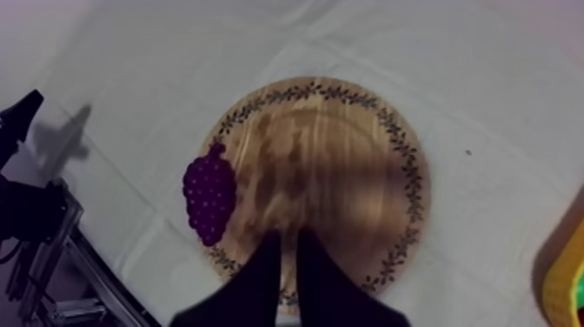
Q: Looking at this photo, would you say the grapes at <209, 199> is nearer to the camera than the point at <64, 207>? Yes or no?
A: Yes.
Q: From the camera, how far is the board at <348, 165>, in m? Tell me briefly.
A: Maybe 0.414 m.
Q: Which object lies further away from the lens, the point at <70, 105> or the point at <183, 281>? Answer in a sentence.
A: The point at <70, 105> is further.
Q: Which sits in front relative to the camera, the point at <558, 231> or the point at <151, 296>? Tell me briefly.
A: The point at <558, 231>, by the look of it.
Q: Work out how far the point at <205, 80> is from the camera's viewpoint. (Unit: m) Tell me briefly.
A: Looks like 0.483 m.
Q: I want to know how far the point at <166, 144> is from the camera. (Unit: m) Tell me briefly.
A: About 0.470 m from the camera.
